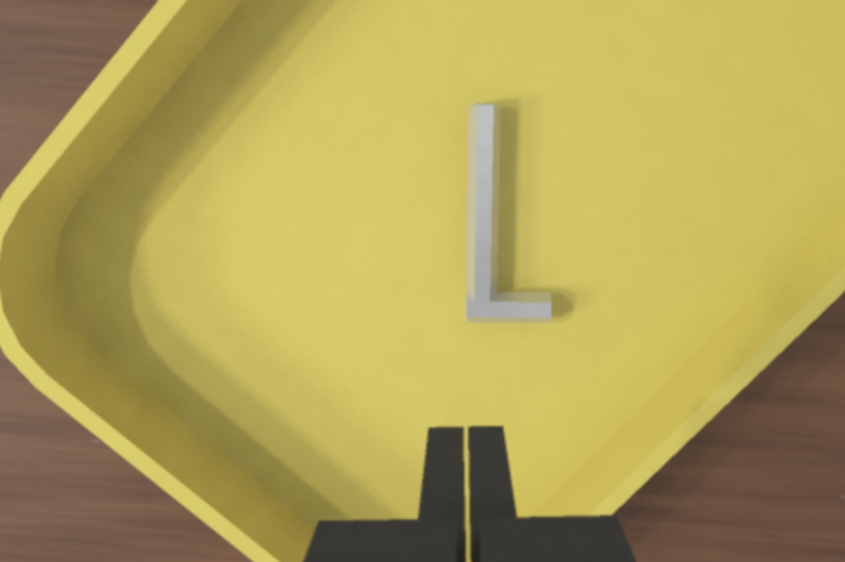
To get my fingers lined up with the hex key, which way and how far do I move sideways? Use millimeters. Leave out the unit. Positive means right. +6
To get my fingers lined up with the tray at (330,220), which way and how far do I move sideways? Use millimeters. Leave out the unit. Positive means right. -37
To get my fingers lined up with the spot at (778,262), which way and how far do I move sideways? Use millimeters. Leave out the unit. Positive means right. +90
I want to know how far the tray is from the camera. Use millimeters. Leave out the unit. 206
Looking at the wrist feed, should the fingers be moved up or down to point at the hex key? up
